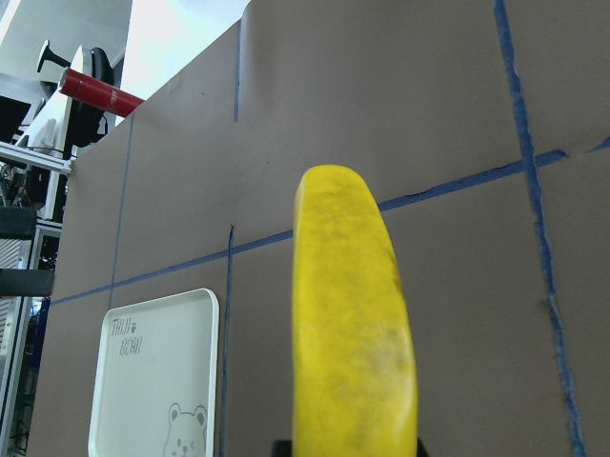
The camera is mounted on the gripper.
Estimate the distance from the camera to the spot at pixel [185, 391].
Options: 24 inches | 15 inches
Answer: 24 inches
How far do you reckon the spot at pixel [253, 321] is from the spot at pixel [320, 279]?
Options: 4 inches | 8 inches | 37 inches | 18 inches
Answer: 18 inches
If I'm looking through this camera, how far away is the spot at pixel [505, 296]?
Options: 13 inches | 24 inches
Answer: 13 inches
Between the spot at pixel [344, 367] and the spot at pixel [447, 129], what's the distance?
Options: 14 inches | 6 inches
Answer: 14 inches
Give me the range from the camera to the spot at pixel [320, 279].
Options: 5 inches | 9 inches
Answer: 5 inches
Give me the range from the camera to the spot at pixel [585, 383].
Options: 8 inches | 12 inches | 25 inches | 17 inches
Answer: 12 inches
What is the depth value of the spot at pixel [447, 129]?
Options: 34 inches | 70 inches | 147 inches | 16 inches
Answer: 16 inches
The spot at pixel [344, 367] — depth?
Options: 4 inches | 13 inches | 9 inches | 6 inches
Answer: 4 inches
